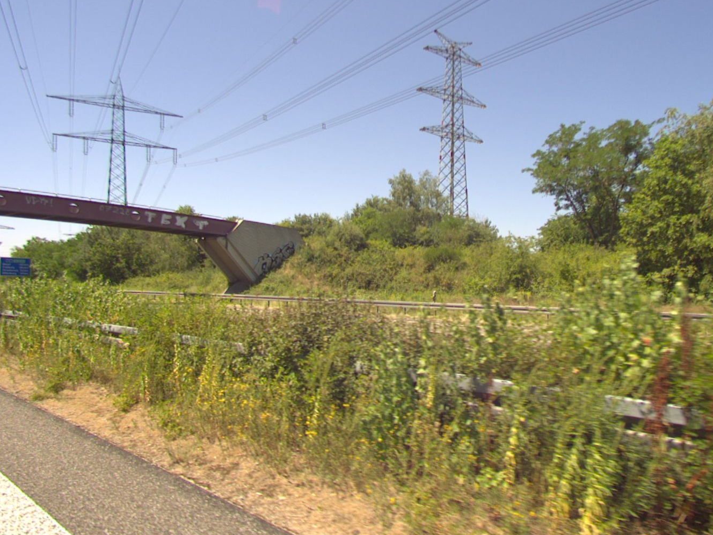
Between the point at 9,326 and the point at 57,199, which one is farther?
the point at 57,199

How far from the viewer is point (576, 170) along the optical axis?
44970mm

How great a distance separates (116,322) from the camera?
8.67 meters

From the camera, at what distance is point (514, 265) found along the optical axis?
31787mm

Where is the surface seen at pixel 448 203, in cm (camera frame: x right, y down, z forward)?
(1276, -852, 7329)

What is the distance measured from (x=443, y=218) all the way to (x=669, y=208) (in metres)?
34.4

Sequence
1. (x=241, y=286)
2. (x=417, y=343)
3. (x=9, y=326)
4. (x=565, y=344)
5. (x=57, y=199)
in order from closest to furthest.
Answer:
(x=565, y=344) < (x=9, y=326) < (x=417, y=343) < (x=57, y=199) < (x=241, y=286)

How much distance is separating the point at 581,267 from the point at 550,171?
12.8 m

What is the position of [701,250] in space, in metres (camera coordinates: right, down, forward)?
(16.07, -0.76, 24.01)

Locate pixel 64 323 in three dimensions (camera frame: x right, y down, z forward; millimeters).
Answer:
(-4919, 920, 9372)

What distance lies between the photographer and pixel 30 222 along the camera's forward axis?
123ft

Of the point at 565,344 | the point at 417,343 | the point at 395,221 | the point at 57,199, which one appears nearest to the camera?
the point at 565,344

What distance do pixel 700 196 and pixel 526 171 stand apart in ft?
68.3

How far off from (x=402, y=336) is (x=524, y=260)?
60.3 ft

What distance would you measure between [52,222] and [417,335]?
3196cm

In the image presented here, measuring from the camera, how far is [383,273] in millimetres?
40627

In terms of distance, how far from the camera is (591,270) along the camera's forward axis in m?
29.6

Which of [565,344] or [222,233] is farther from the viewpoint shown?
[222,233]

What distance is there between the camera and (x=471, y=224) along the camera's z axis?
2127 inches

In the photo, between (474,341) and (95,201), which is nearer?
(474,341)

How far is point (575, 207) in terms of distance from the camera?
1697 inches

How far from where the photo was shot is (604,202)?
41420 mm

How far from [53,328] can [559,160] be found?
132 ft
